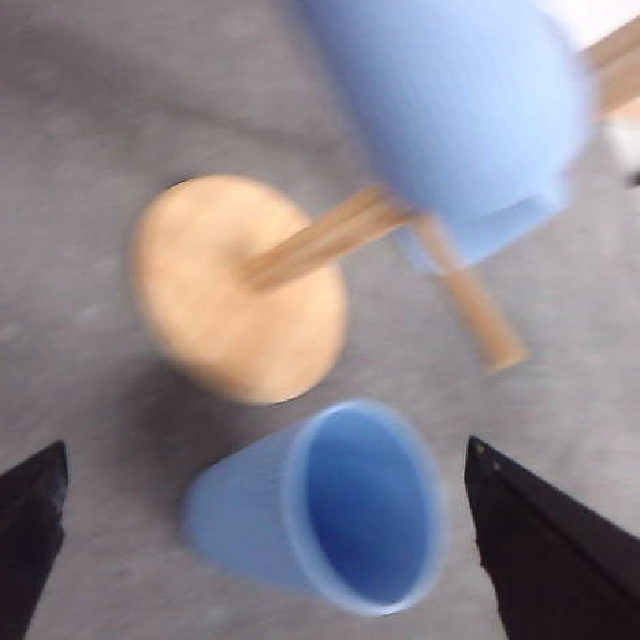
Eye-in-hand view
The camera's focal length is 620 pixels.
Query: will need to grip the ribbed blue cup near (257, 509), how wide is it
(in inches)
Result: roughly 4.2 in
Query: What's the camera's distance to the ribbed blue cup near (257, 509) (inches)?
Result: roughly 10.0 in
